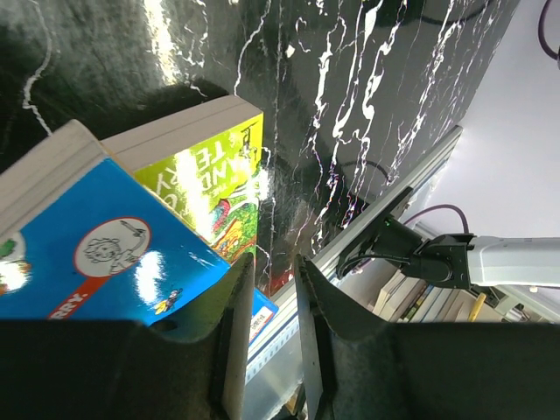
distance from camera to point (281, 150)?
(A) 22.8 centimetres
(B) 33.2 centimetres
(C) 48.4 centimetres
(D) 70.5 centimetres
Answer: A
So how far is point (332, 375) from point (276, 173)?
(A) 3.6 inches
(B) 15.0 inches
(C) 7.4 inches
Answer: C
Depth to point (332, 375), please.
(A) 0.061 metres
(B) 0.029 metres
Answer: A
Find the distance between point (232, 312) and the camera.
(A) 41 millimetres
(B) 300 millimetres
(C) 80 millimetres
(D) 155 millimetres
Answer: C
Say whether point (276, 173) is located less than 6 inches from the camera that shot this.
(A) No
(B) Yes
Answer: A
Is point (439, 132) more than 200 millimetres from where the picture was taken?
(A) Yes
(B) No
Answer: A
